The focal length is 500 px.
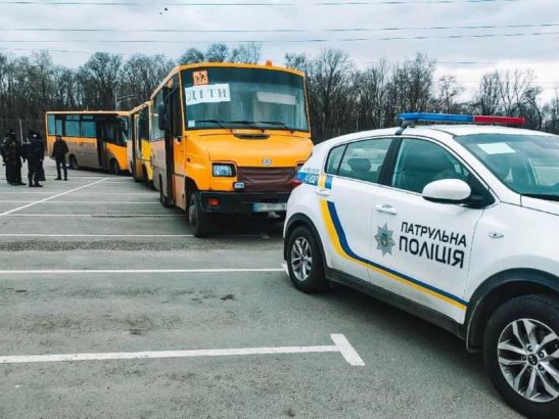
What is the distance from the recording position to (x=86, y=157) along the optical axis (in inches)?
1070

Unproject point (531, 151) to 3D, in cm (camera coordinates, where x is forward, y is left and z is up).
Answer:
(390, -195, 45)

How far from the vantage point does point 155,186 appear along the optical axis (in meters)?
13.8

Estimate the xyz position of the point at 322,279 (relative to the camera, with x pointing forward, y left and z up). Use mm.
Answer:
(5376, -463, -757)

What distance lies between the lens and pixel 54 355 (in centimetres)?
383

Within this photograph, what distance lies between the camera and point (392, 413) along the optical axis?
10.2 feet

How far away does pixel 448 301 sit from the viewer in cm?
360

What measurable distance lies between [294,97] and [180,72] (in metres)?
2.18

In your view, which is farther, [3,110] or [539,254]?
[3,110]

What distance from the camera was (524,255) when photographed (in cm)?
303

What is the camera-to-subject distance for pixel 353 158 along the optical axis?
499 centimetres

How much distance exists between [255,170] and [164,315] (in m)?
3.87

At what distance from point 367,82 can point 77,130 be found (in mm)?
57453

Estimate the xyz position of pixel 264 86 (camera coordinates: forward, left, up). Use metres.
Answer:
(9.06, 0.28, 2.25)

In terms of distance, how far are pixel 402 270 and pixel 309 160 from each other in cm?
208

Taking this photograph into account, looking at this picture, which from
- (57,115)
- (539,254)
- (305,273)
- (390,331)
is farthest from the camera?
(57,115)

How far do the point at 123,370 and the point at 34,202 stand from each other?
1108cm

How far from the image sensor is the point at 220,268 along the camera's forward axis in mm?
6705

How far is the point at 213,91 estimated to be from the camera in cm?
883

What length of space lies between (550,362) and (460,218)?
106 centimetres

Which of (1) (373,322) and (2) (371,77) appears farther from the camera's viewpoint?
(2) (371,77)

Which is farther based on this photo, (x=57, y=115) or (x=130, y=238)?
(x=57, y=115)

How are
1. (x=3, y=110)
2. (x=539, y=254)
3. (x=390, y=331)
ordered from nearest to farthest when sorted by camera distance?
(x=539, y=254) < (x=390, y=331) < (x=3, y=110)
